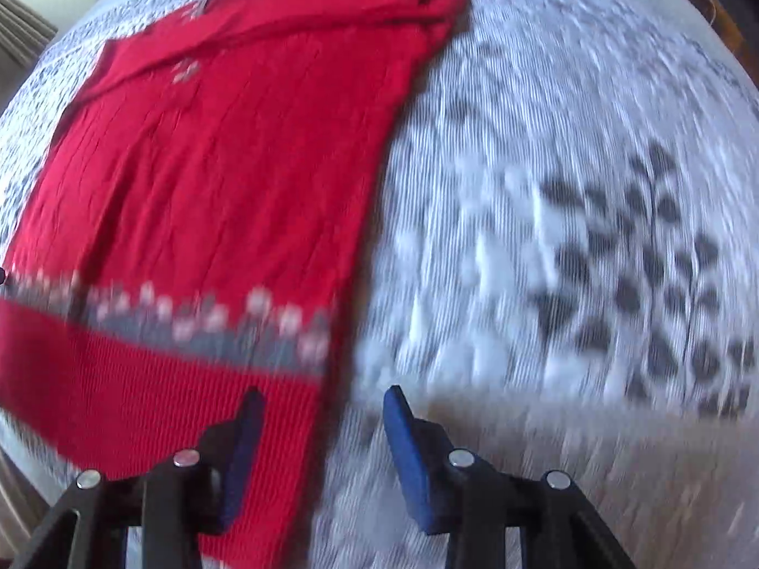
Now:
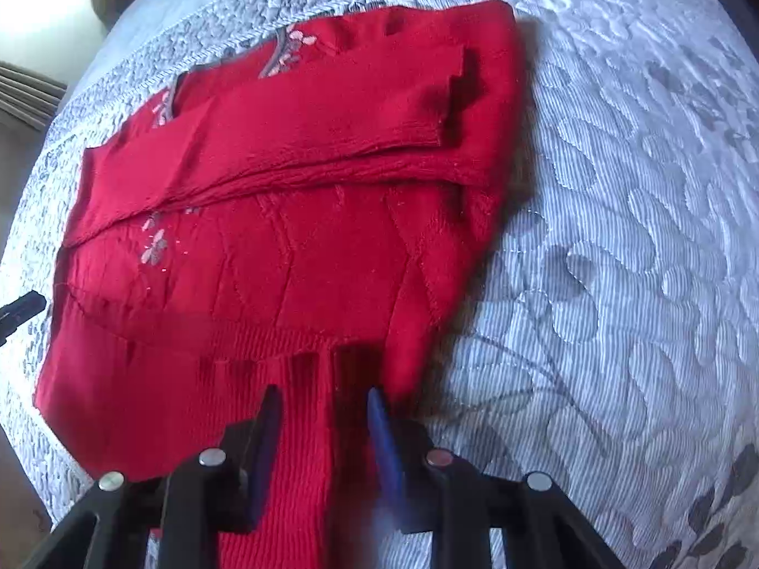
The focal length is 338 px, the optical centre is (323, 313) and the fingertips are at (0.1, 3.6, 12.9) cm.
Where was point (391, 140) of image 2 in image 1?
[389, 4]
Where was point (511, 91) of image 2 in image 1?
out of view
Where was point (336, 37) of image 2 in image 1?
out of view
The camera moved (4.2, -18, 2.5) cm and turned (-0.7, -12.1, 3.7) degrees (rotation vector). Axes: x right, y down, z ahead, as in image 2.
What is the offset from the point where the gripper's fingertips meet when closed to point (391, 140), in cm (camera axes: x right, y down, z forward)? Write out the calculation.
Match in image 1: (389, 4)
Lens distortion: too large to triangulate
Depth by eye ≈ 14.4 cm
Right of the camera ≈ 3.3 cm
Down from the camera ≈ -8.3 cm
From the fingertips = (right, down, depth) - fingertips = (3.3, -8.3, 14.4) - (0.1, 3.6, 12.9) = (3.2, -11.9, 1.5) cm
Would closing now pinch that exact spot? no
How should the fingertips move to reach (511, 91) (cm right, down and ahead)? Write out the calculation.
Match in image 1: out of view, so can't triangulate
Depth by eye ≈ 12.1 cm
Right of the camera ≈ 9.4 cm
Down from the camera ≈ -11.1 cm
From the fingertips = (right, down, depth) - fingertips = (9.4, -11.1, 12.1) - (0.1, 3.6, 12.9) = (9.3, -14.7, -0.8) cm
Would closing now pinch that exact spot? no
